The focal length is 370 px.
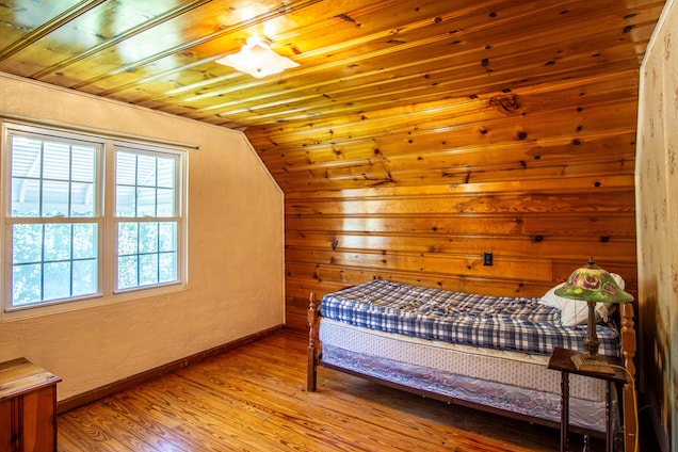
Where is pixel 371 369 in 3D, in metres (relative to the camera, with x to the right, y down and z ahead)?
(0.24, 1.08, 2.80)

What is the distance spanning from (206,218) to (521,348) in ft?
9.76

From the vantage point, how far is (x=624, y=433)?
1.87 metres

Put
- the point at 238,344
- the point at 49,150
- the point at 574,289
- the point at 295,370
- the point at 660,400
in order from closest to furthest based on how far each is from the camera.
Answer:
the point at 574,289, the point at 660,400, the point at 49,150, the point at 295,370, the point at 238,344

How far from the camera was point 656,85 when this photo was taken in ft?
6.46

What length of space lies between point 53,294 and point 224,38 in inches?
87.7

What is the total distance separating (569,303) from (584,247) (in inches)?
33.0

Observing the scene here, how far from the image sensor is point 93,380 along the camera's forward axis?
2.87 metres

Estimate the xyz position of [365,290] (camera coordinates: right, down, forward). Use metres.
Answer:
(0.24, 0.59, 3.42)

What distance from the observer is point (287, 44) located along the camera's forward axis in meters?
2.07

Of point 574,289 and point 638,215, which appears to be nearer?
point 574,289

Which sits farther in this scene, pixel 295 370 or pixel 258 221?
pixel 258 221

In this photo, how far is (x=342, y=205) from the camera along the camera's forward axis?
14.1 feet

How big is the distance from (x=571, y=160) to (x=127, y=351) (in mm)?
3885

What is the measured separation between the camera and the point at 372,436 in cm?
238

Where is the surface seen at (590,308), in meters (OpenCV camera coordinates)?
(1.26, 0.42, 1.88)

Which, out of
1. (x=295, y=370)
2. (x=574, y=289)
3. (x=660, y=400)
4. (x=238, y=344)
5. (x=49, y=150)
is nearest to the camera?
(x=574, y=289)

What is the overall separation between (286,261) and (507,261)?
2.62 m

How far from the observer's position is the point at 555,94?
2.53 metres

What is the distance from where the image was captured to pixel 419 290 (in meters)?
3.61

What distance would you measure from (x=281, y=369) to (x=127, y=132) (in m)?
2.46

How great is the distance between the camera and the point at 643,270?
2628 millimetres

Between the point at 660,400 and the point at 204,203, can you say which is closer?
the point at 660,400
